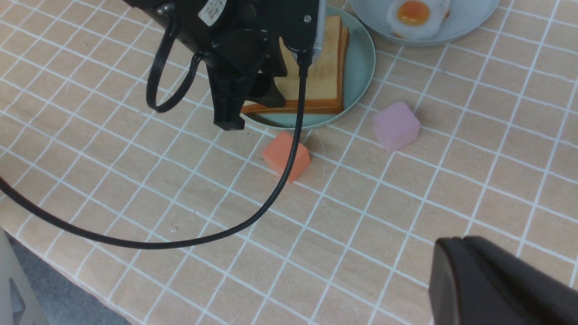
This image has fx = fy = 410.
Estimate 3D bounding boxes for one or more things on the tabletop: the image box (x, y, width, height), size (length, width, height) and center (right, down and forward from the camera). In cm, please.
- purple cube: [373, 102, 47, 51], [4.2, 3.8, 3.6], [11.3, -3.2, 43.8] cm

